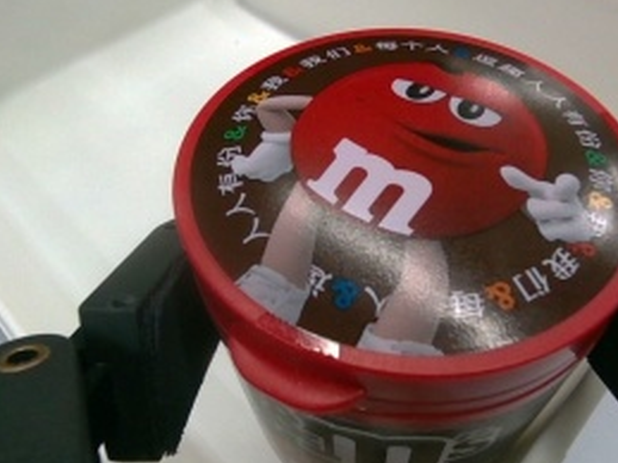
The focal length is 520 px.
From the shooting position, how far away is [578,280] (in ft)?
0.20

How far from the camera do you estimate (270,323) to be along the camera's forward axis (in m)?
0.06

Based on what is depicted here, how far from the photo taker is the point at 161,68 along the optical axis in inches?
11.31

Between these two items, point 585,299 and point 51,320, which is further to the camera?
point 51,320

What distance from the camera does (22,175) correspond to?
0.25 metres

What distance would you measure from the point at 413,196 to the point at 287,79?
0.108 ft

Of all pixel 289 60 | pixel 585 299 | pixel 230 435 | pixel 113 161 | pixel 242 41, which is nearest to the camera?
pixel 585 299

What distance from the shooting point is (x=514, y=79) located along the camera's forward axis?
85 mm

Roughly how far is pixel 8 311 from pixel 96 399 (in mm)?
128

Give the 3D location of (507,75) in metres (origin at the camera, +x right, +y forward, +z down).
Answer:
(0.034, 0.086, -0.027)

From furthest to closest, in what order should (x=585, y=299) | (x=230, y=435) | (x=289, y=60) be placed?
(x=230, y=435) > (x=289, y=60) > (x=585, y=299)

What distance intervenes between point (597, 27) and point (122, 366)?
18.6 centimetres

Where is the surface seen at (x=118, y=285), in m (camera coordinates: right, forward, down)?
(-0.026, 0.075, 0.007)

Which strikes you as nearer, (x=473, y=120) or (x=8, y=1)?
(x=473, y=120)

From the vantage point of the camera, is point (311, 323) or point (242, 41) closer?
point (311, 323)

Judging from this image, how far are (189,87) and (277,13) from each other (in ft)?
0.23

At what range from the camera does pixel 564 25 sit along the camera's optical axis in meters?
0.18

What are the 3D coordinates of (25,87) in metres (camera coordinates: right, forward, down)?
(-0.142, 0.276, -0.073)

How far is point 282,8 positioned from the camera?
29.5 cm

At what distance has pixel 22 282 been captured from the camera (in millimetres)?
202

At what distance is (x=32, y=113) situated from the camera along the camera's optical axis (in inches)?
10.64

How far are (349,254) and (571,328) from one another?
28 mm
